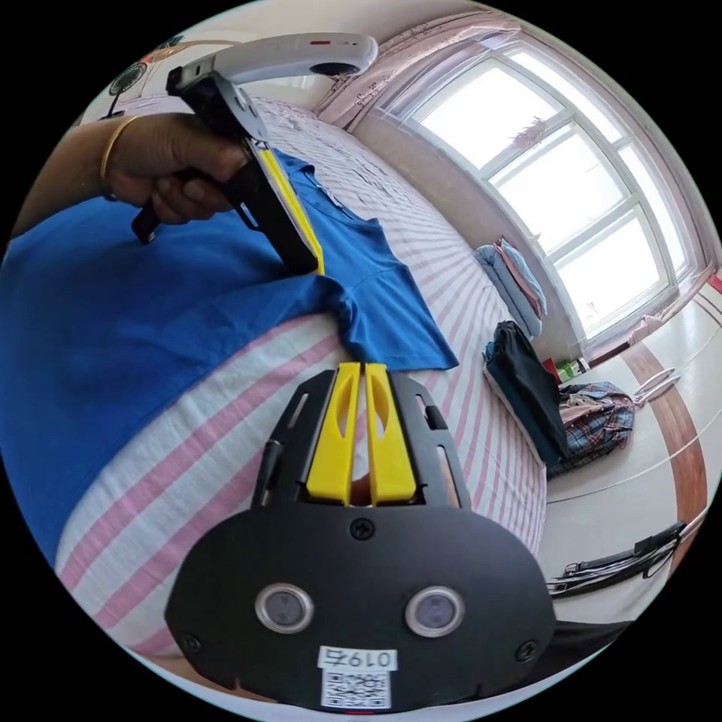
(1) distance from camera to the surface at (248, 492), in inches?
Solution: 5.9 inches.
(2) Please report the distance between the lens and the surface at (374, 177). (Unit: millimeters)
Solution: 941 millimeters.
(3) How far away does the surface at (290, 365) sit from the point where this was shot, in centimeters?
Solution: 23.0 centimeters.
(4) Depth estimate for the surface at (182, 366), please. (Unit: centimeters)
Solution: 14.9 centimeters.
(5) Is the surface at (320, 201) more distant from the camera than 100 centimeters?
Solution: No.
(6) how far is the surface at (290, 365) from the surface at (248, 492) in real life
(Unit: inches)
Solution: 5.4 inches.
